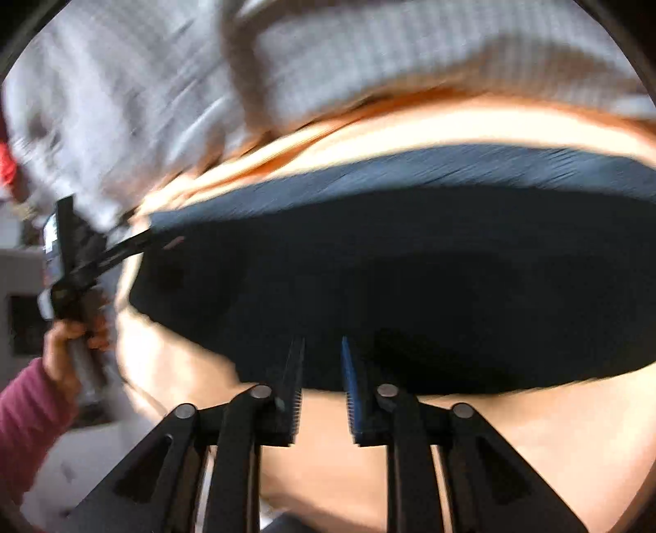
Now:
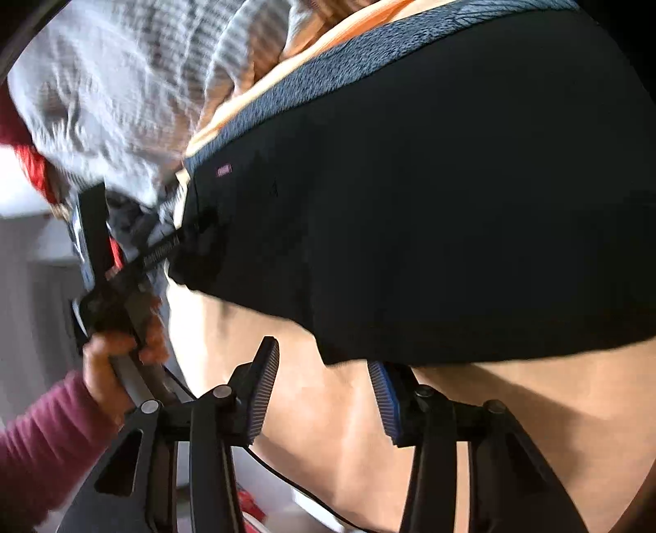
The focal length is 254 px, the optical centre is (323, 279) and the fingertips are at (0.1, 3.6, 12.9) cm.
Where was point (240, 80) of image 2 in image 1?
[194, 166]
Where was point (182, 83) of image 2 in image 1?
[151, 153]
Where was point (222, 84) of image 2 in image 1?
[180, 163]
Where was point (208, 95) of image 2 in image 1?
[168, 168]
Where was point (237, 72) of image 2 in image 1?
[192, 160]
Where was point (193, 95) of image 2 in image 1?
[157, 165]
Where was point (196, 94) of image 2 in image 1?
[159, 165]
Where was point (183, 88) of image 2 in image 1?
[150, 157]
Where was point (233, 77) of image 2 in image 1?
[191, 161]
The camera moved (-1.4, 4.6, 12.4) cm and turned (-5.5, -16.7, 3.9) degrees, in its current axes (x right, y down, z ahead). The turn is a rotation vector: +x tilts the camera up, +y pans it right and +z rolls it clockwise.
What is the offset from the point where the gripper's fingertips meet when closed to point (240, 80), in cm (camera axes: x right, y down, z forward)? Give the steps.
Match in image 1: (194, 166)
Lens distortion: too large to triangulate
Depth by eye ≈ 16.5 cm
Right of the camera ≈ -7.4 cm
Down from the camera ≈ -17.7 cm
Offset = (right, down, depth) − fingertips = (-7.4, -17.7, 16.5) − (0.1, 3.6, 12.9) = (-7.5, -21.3, 3.6) cm
Would closing now pinch that exact spot? no
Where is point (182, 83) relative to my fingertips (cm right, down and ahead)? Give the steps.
Match in image 1: (151, 153)
Lens distortion: too large to triangulate
Depth by eye ≈ 15.8 cm
Right of the camera ≈ -13.4 cm
Down from the camera ≈ -18.6 cm
Offset = (right, down, depth) − fingertips = (-13.4, -18.6, 15.8) − (0.1, 3.6, 12.9) = (-13.5, -22.2, 2.9) cm
Would closing now pinch that exact spot? no
